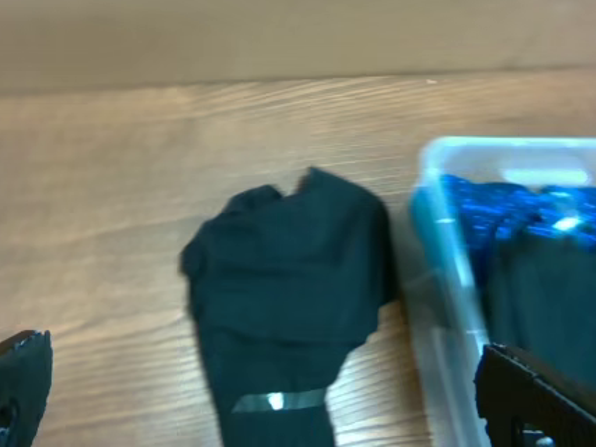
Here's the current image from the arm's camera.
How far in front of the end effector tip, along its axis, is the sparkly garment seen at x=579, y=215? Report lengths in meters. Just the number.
0.229
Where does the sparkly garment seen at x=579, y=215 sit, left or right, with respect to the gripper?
right
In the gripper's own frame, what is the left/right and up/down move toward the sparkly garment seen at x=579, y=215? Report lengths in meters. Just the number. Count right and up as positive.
0.237, -0.089
